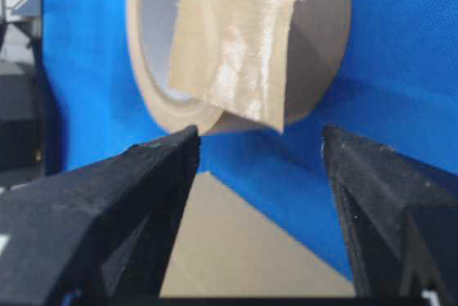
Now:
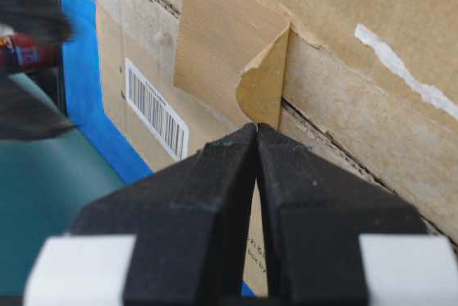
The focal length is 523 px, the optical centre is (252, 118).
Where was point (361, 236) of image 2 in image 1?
on the gripper
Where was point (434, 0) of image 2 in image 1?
out of view
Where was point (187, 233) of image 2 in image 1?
on the gripper
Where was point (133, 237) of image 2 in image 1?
on the gripper
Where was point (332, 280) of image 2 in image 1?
on the gripper
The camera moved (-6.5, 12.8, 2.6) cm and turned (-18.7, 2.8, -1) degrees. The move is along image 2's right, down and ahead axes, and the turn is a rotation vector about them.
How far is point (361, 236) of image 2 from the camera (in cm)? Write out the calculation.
Match in image 1: it moves with the camera, so can't triangulate
Estimated depth ≈ 6.5 cm
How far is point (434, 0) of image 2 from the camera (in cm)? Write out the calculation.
Match in image 1: out of view, so can't triangulate
Estimated depth ≈ 9.4 cm
